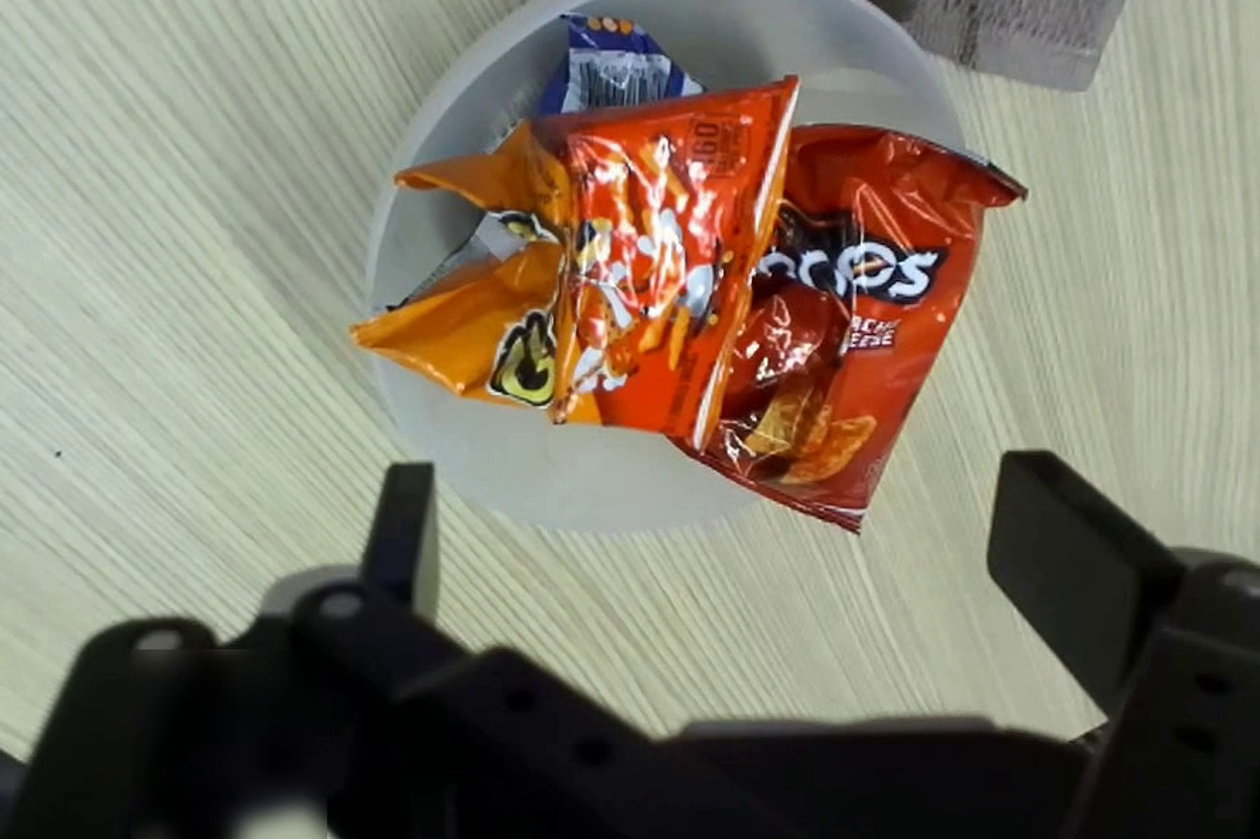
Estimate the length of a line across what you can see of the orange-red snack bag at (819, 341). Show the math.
Real span ≈ 12.3 cm
Edge pixels: (748, 485), (919, 140)
Span in the image = √((919 - 748)² + (485 - 140)²) = 385 px
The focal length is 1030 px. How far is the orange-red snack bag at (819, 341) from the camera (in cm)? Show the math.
Distance = focal length × real span / span in the image = 1030 × 12.3 / 385 = 32.9 cm
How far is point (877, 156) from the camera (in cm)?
30.9
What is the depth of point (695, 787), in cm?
7.8
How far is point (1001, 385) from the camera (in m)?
0.507
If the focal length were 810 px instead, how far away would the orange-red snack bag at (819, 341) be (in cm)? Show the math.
Distance = focal length × real span / span in the image = 810 × 12.3 / 385 = 25.9 cm
